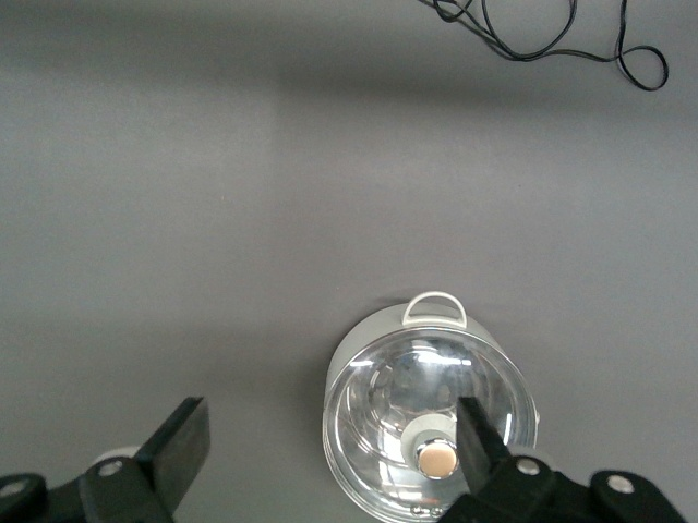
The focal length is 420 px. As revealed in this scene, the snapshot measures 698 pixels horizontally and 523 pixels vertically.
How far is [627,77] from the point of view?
0.556 meters

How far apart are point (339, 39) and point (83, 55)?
0.342 meters

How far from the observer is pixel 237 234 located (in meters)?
0.581

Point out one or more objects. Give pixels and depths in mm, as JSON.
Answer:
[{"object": "brass-coloured knob", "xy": [438, 462], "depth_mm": 406}]

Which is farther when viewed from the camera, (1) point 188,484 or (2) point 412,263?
(2) point 412,263

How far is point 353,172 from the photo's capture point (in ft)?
1.874

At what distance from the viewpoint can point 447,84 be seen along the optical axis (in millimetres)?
559

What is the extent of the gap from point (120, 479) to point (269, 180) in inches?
19.81

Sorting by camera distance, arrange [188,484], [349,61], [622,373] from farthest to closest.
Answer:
[622,373] > [349,61] > [188,484]

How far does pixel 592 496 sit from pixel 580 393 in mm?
589

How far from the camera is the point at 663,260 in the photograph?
580 millimetres

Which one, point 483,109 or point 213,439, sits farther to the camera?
point 213,439

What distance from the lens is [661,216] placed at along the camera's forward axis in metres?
0.574

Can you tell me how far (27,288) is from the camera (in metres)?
0.590

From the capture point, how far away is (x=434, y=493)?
1.682 ft

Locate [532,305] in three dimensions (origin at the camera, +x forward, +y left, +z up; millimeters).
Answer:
(588, -252, -59)

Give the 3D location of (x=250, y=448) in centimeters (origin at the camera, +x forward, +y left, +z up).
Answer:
(61.4, 14.9, -27.1)

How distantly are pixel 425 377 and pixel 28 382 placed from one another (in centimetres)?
56.9
